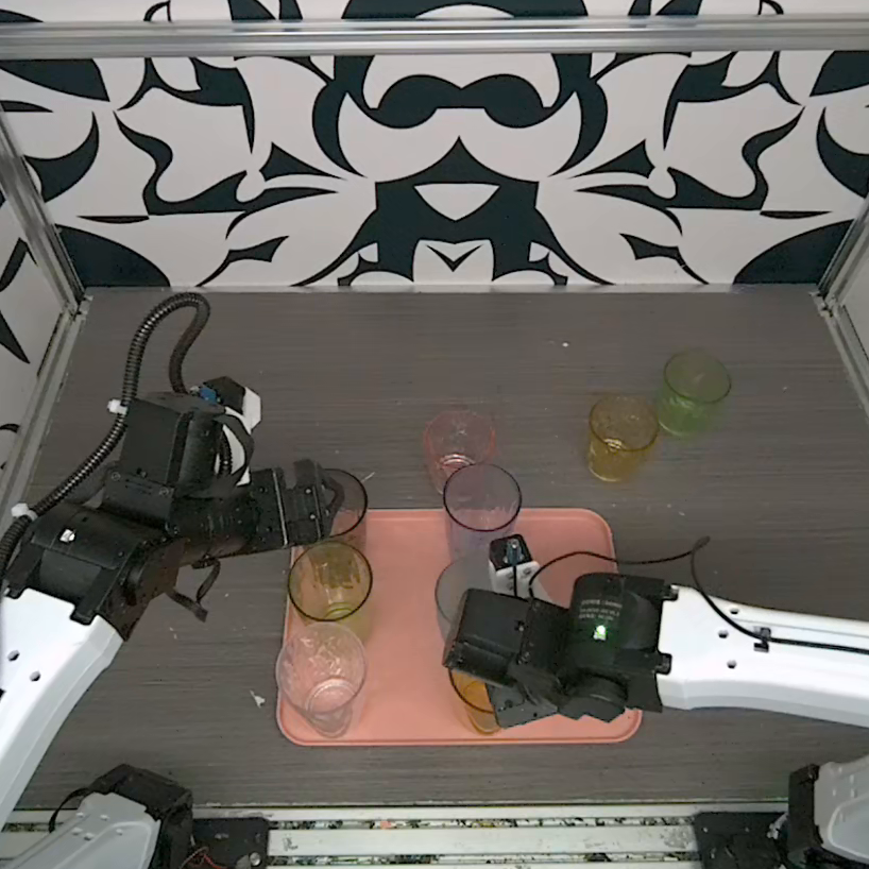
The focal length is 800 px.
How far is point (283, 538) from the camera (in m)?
0.638
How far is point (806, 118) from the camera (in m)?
1.073
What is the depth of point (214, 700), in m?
0.854
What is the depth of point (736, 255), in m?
1.248
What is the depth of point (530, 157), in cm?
111.5
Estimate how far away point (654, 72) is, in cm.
102.1
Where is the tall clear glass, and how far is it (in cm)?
(322, 679), 85.0 cm
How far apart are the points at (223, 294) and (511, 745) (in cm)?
76.6
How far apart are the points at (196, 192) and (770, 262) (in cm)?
87.7
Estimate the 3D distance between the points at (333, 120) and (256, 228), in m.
0.218
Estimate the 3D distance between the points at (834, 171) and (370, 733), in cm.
96.9
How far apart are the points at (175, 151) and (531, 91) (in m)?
0.484
